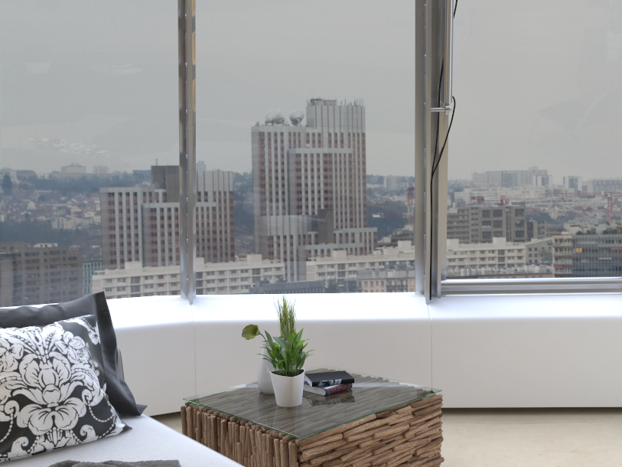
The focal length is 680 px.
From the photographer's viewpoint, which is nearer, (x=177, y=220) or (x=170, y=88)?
(x=170, y=88)

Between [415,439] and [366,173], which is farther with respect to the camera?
[366,173]

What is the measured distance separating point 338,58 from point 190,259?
1.65 meters

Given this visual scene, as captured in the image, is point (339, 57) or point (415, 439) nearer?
point (415, 439)

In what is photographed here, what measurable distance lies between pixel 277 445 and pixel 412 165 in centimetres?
235

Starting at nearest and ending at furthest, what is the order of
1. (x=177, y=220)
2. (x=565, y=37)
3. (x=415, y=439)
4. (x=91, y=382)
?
(x=91, y=382) → (x=415, y=439) → (x=565, y=37) → (x=177, y=220)

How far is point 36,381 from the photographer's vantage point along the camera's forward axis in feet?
8.48

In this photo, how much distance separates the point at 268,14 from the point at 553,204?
2.28m

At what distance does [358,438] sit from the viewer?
2949 mm

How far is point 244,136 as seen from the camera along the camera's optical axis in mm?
4608

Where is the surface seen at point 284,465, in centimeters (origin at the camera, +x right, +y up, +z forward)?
(-11, -95, 279)

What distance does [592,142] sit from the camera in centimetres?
441

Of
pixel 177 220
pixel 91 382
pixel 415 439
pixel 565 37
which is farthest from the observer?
pixel 177 220

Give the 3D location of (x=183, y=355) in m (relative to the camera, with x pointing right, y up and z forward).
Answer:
(-0.83, -0.79, 4.46)

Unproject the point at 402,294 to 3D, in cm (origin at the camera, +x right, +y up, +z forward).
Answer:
(65, -43, 482)

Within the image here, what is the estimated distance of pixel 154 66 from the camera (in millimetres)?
4410

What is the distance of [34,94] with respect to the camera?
4.16 metres

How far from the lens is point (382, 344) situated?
14.3ft

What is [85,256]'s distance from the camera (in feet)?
15.1

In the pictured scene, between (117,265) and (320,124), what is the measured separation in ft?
5.55

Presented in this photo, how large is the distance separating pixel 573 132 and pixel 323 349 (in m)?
2.17

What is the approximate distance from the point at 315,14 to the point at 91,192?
6.07 ft

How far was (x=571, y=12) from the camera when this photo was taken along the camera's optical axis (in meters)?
4.17
